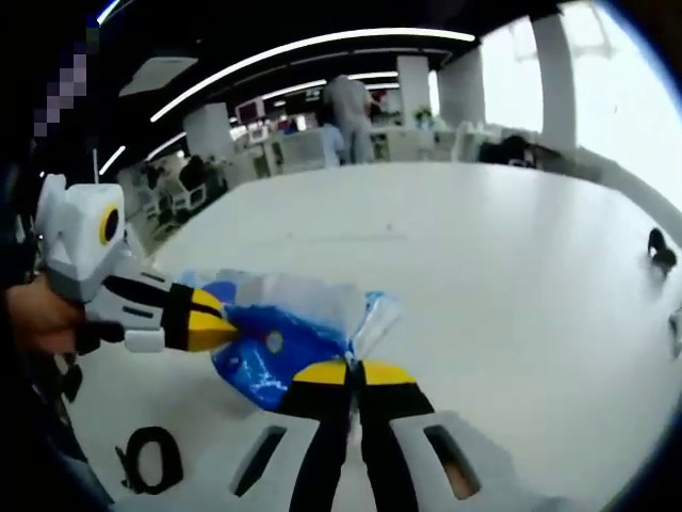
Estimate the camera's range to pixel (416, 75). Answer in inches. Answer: It's roughly 150 inches from the lens.
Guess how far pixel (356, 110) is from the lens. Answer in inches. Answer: Maybe 84 inches.
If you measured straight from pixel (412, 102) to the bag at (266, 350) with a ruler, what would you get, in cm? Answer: roughly 576 centimetres
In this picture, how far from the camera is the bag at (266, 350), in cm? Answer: I'd estimate 15 centimetres.
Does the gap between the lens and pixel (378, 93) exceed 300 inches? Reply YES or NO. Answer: NO.
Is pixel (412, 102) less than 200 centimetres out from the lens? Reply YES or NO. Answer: NO.
